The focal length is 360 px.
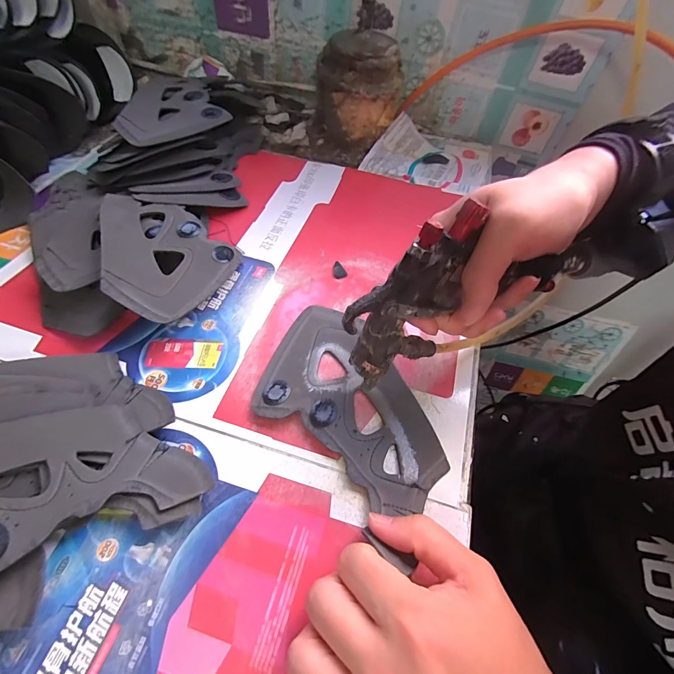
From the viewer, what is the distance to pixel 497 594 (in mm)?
191

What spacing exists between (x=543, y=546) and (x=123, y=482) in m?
0.363

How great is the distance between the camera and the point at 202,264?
346 millimetres

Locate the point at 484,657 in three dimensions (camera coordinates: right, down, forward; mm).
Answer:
(67, 145, 164)

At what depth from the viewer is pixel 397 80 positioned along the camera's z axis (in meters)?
0.468

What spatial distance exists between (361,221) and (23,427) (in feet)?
1.205

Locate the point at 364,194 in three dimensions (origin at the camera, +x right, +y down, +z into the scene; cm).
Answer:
(3.5, -18.5, 47.0)

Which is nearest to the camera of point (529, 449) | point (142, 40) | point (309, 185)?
point (529, 449)

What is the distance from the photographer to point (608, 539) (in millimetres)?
278

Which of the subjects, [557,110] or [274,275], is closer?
[274,275]

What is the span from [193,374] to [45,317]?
14.9 centimetres

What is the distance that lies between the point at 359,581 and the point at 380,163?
48.8 centimetres

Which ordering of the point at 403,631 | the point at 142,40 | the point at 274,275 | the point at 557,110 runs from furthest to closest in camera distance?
1. the point at 142,40
2. the point at 557,110
3. the point at 274,275
4. the point at 403,631

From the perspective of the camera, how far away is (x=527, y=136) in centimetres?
56.5

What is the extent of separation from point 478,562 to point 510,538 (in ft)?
0.666

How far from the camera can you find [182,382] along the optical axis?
29.8 cm

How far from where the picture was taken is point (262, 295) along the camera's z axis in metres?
0.359

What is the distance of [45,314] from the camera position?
32.3 centimetres

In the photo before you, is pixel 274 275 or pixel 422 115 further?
pixel 422 115

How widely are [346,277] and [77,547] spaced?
0.982ft

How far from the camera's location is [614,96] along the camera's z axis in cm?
49.8

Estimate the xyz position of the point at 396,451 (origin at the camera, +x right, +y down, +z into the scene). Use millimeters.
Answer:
(44, 86, 271)

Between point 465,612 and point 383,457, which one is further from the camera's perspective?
point 383,457
